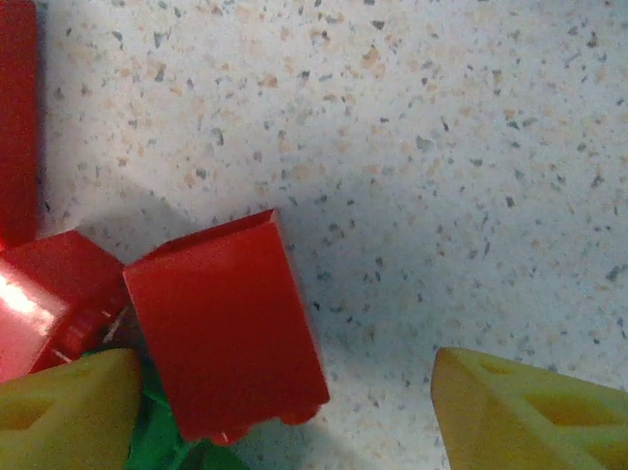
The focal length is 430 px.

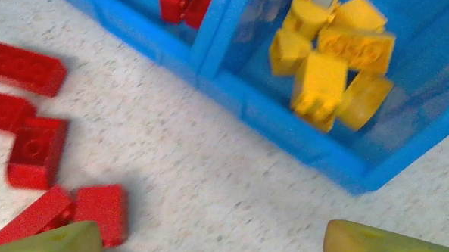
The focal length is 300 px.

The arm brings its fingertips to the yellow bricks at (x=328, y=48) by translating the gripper 113 mm to the right, 14 mm up and 220 mm forward.
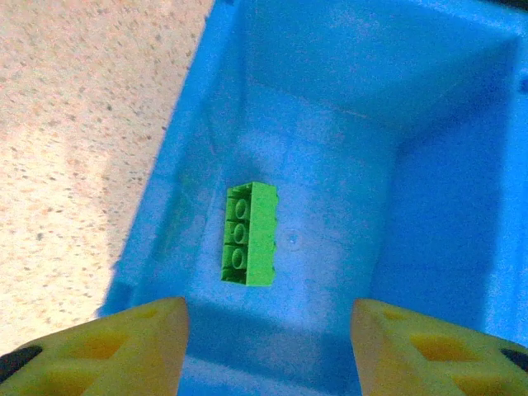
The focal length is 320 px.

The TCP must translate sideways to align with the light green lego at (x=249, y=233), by 12 mm to the left.
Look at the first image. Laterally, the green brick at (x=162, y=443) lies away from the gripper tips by 29 mm to the left.
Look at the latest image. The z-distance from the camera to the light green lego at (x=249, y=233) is 202 mm.
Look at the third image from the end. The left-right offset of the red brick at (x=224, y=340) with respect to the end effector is 12 mm to the left.
